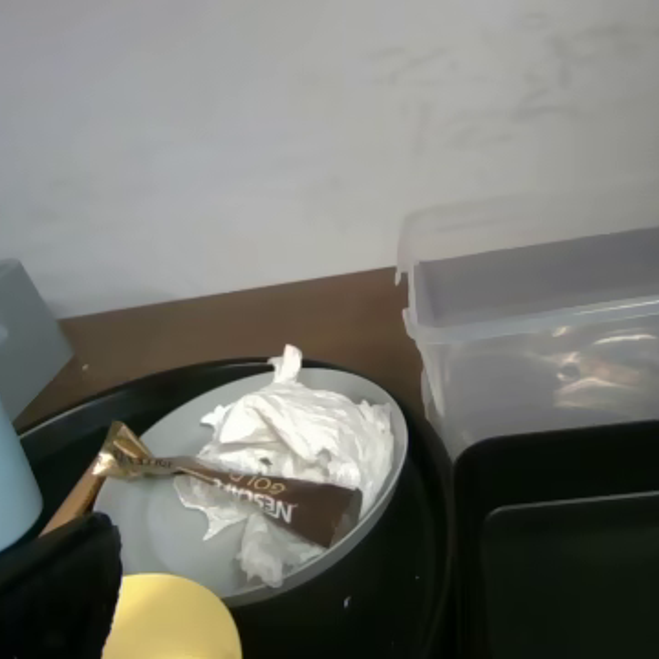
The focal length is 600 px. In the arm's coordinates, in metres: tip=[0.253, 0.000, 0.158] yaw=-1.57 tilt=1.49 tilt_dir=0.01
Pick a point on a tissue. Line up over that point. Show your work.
Tissue: pixel (297, 440)
Where the gripper would land: below the image
Offset right in the image ≈ -0.082 m
Offset up in the image ≈ 0.195 m
Image right, in the arm's axes = (cos(yaw), sin(yaw)) = (cos(-1.57), sin(-1.57)) = (0.001, -1.000)
Image up, in the arm's axes = (-sin(yaw), cos(yaw)) = (1.000, 0.001)
Move = offset right × image right + offset up × image up = -0.082 × (0.001, -1.000) + 0.195 × (1.000, 0.001) = (0.195, 0.082) m
Goal = tip + move = (0.253, 0.000) + (0.195, 0.082) = (0.448, 0.082) m
Distance to move = √(0.195² + 0.082²) = 0.212 m
Lined up before moving (within 0.02 m)? 0.212 ≥ 0.02, so no
